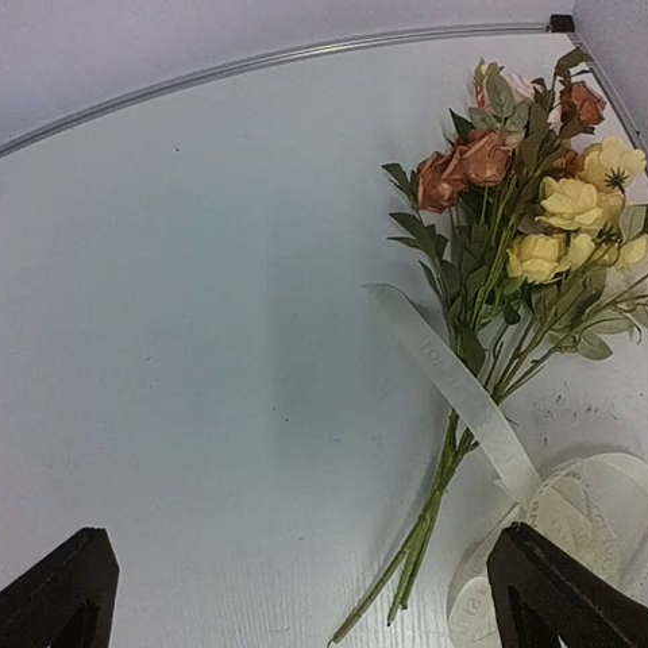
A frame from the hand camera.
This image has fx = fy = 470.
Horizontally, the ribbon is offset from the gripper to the right.
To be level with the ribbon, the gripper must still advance 11 centimeters.
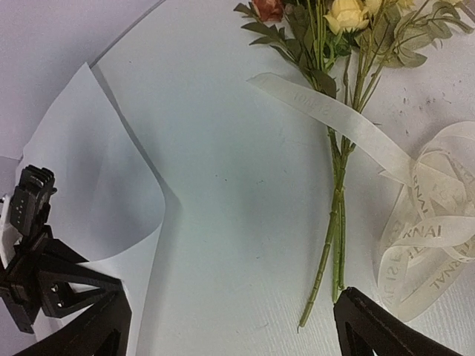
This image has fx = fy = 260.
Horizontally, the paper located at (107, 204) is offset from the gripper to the left.
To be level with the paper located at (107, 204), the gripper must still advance 25 centimeters.
